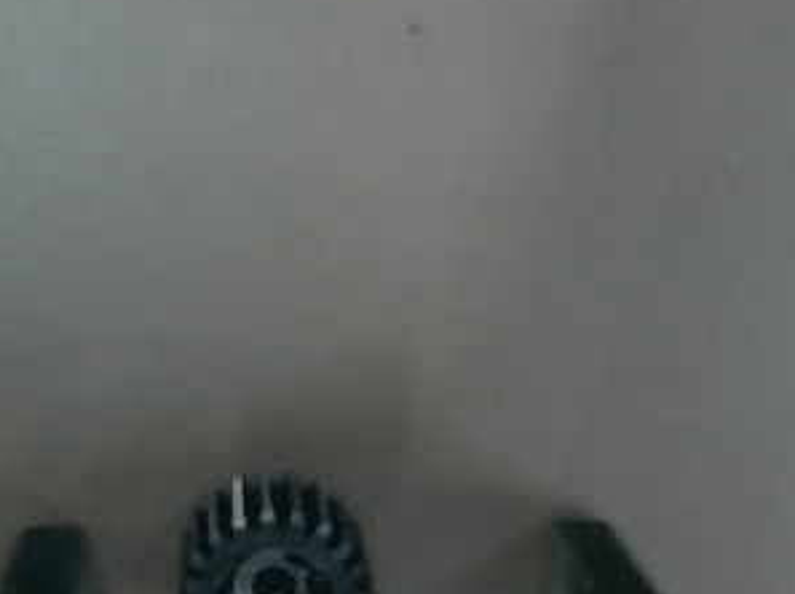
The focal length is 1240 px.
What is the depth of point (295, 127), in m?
0.139
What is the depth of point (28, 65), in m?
0.138
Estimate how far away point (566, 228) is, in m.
0.141
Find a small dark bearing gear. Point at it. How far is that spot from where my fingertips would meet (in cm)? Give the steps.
Where the fingertips would meet: at (311, 580), depth: about 16.0 cm
Small dark bearing gear: at (277, 587), depth: about 14.4 cm
Ahead = object depth - fingertip depth = 14.4 - 16.0 = -1.6 cm
Right of the fingertips: about -0.5 cm
Down from the fingertips: about -0.5 cm
Distance = sqrt(ahead^2 + right^2 + down^2) = sqrt((-1.6)^2 + (-0.5)^2 + (-0.5)^2) = 1.7 cm
